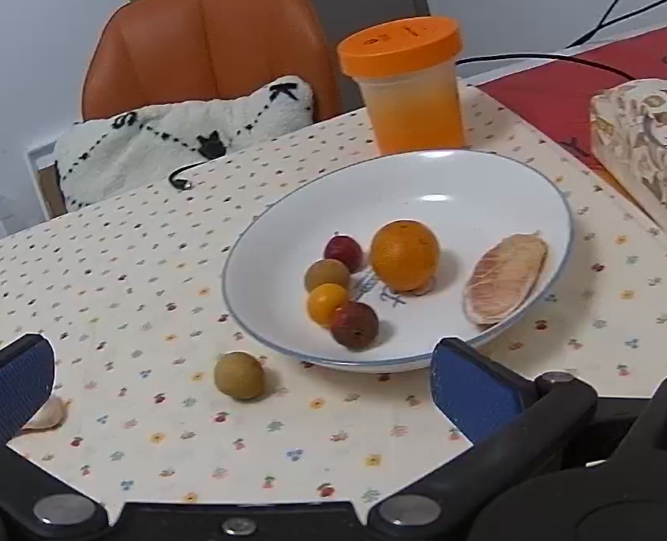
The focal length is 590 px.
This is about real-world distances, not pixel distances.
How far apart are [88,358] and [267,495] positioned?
7.04 inches

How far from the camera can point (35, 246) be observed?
1.757 ft

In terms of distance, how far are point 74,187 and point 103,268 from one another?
513 millimetres

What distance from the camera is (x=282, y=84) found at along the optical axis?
2.817 feet

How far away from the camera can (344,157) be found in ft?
1.713

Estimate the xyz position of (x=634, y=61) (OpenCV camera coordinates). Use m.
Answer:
(0.327, -0.206, 0.540)

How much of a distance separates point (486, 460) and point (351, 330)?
22.8cm

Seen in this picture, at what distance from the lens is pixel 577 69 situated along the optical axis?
1.813 feet

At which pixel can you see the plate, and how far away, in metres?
(530, 184), 0.343 metres

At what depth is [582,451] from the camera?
0.087 m

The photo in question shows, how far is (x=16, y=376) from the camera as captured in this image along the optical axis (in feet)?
0.342

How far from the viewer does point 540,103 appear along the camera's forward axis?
512 millimetres

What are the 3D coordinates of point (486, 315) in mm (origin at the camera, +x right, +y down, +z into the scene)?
(74, 23, 277)

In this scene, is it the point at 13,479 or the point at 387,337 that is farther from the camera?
the point at 387,337

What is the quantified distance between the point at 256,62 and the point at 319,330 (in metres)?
0.719

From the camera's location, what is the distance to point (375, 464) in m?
0.256

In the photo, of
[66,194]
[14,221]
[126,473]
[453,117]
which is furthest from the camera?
[14,221]

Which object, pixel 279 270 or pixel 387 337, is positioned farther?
pixel 279 270
